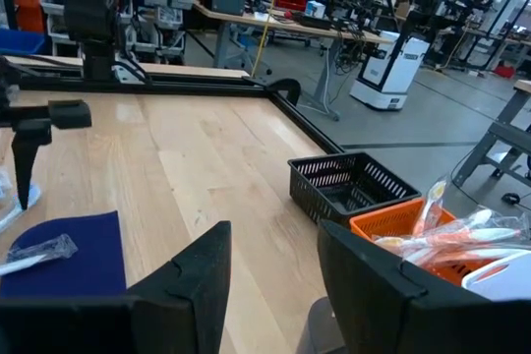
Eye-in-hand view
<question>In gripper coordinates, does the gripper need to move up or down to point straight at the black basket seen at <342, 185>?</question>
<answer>down</answer>
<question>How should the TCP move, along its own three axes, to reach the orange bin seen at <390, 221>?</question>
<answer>right by 16.7 cm, down by 12.7 cm, forward by 24.3 cm</answer>
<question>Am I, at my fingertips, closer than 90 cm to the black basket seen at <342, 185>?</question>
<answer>yes</answer>
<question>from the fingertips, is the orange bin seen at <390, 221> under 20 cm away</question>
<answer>no</answer>
